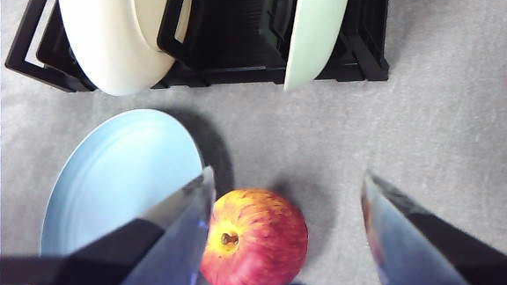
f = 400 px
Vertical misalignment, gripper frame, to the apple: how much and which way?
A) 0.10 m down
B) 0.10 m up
A) 0.10 m down
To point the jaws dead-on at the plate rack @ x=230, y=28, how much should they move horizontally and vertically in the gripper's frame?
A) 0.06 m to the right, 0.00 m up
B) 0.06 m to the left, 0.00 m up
B) 0.06 m to the left, 0.00 m up
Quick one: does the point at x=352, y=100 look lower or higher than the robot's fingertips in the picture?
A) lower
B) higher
B) higher
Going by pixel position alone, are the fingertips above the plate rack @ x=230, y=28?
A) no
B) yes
A) no
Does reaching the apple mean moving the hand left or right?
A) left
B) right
A) left
